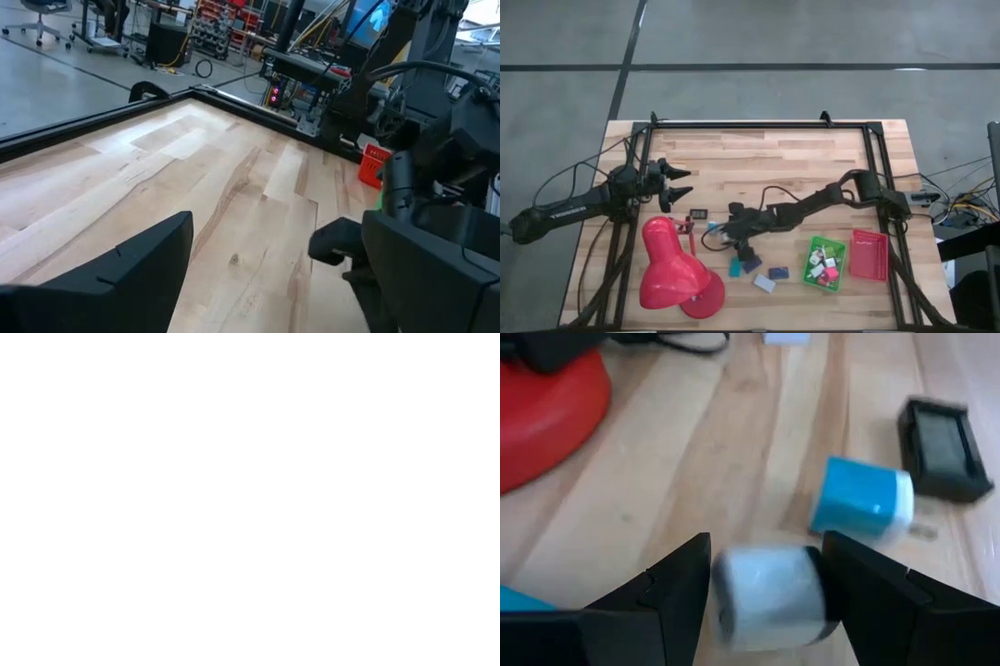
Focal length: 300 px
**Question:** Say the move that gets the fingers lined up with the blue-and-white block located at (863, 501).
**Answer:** right by 34 mm, then up by 14 mm

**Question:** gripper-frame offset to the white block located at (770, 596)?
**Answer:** left by 4 mm, then down by 2 mm, then back by 24 mm

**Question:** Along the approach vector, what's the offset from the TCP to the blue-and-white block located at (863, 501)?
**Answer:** about 11 mm

